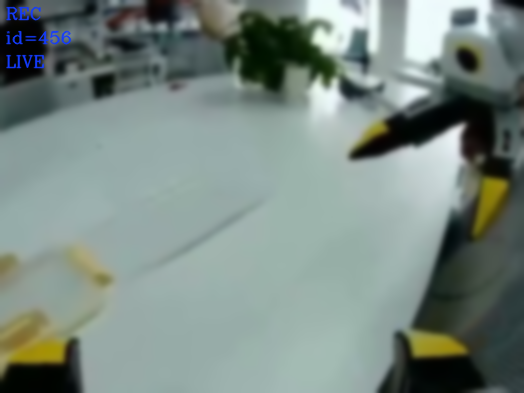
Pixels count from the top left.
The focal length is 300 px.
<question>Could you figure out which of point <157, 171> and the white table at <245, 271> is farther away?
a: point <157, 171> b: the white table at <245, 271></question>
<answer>a</answer>
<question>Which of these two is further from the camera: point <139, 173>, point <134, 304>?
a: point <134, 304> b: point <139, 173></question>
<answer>b</answer>
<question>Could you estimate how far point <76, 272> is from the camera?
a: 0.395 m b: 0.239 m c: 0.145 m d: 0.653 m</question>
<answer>b</answer>
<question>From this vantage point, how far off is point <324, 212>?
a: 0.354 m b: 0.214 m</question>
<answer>a</answer>
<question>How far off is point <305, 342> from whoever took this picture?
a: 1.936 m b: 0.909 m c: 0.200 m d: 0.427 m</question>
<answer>c</answer>
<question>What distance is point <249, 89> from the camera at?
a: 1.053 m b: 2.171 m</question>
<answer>a</answer>
